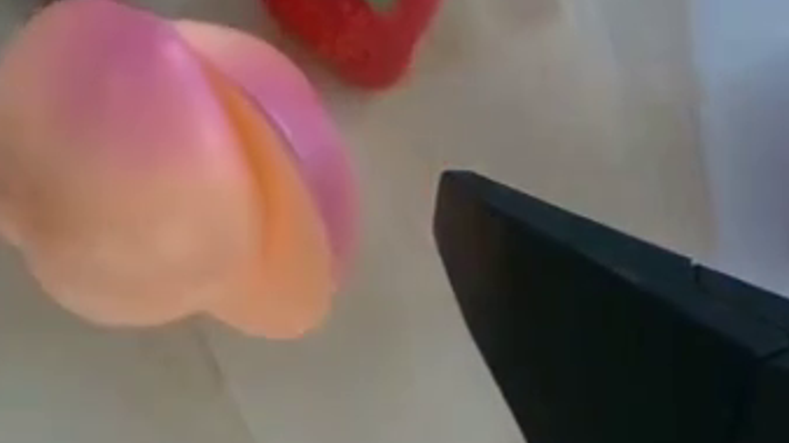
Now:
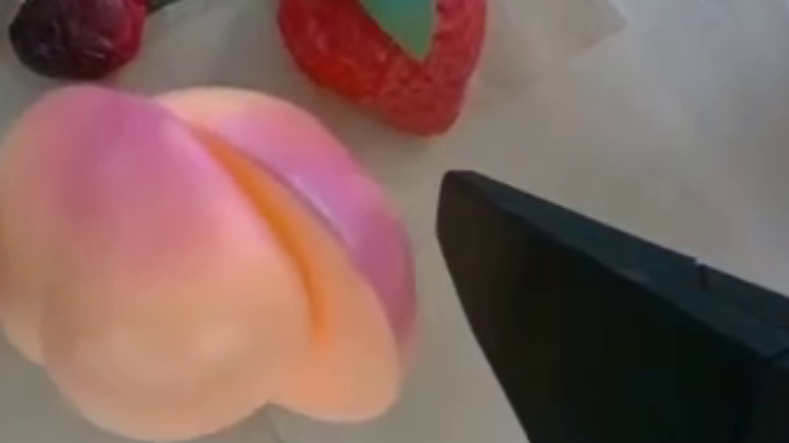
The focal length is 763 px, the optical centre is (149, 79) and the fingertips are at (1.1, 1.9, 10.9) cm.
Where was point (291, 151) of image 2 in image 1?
[271, 87]
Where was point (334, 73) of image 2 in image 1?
[301, 19]
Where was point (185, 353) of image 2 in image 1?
[153, 251]
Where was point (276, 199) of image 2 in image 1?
[254, 127]
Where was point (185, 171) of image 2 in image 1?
[179, 92]
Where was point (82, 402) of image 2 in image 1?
[51, 284]
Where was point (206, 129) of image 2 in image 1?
[203, 55]
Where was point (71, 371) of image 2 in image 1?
[46, 256]
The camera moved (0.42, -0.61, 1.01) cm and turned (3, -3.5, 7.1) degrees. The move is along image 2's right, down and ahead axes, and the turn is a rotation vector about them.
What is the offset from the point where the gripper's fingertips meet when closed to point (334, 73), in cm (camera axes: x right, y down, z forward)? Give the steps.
Match in image 1: (301, 19)
Lens distortion: small
With the camera's turn undone = (301, 19) rotated by (-3, 3.5, -7.1) degrees = (343, 37)
Shift in y = 37 - 73 = -36 px
Pixels from centre = 37 - 79 = -42 px
Depth = (focal length × move down - pixels from centre × move ahead) / shift = (763 × (-0.61) - (-42) × 1.01) / (-36) = (-465.43 - (-42.42)) / (-36) = -423.01 / (-36) = 11.8 cm
Right of the camera = (x - centre x) × depth / focal length = (334 - 149) × 11.8 / 763 = 2.9 cm
Down from the camera = (y - centre y) × depth / focal length = (73 - 79) × 11.8 / 763 = -0.1 cm
From the fingertips = (right, down, depth) - fingertips = (2.9, -0.1, 11.8) - (1.1, 1.9, 10.9) = (1.8, -2.0, 0.9) cm
Between the fingers? no
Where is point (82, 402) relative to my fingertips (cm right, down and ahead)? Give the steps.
Match in image 1: (51, 284)
Lens distortion: small
With the camera's turn undone = (51, 284) rotated by (-3, 3.5, -7.1) degrees = (126, 334)
Shift in y = 334 - 402 = -68 px
Pixels from centre = 334 - 79 = 255 px
Depth = (focal length × move down - pixels from centre × move ahead) / shift = (763 × (-0.61) - 255 × 1.01) / (-68) = (-465.43 - 257.55) / (-68) = -722.98 / (-68) = 10.6 cm
Right of the camera = (x - centre x) × depth / focal length = (82 - 149) × 10.6 / 763 = -0.9 cm
Down from the camera = (y - centre y) × depth / focal length = (402 - 79) × 10.6 / 763 = 4.5 cm
From the fingertips = (right, down, depth) - fingertips = (-0.9, 4.5, 10.6) - (1.1, 1.9, 10.9) = (-2.0, 2.6, -0.3) cm
Between the fingers? no
